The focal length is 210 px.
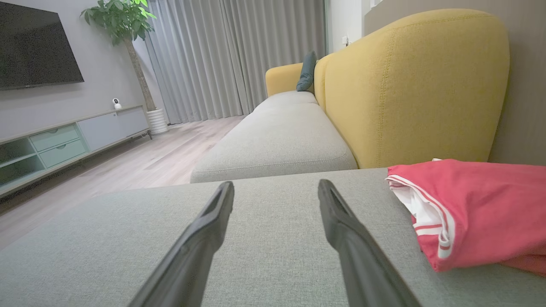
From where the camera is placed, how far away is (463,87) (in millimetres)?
451

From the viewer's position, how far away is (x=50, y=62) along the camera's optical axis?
1981 mm

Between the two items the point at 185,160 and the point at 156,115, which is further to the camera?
the point at 156,115

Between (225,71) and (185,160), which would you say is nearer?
(185,160)

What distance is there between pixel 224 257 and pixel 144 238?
0.509 feet

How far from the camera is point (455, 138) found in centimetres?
49.9

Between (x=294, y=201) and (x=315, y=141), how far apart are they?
0.411 m

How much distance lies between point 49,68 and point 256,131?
2.546m

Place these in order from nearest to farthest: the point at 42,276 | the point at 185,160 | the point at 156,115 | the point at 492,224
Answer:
the point at 492,224
the point at 42,276
the point at 185,160
the point at 156,115

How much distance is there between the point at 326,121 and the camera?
3.321 feet

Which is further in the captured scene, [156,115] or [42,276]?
[156,115]

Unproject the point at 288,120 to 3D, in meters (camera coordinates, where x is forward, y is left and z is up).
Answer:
(1.043, -0.077, 0.249)

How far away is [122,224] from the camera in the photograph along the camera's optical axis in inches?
15.02

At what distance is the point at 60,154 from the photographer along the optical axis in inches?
71.92

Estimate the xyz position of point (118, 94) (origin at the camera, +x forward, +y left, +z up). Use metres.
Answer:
(2.851, 2.137, 1.047)

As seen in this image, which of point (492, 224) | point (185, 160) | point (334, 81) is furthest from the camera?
point (185, 160)

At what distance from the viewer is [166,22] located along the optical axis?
11.170 feet

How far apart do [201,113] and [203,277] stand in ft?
14.139

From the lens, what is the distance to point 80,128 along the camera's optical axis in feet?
6.656

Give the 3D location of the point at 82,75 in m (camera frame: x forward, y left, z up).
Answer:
(2.361, 2.228, 1.114)

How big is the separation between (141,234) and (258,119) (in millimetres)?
983

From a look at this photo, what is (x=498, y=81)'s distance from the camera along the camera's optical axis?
0.441 metres

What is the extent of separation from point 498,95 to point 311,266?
0.587m
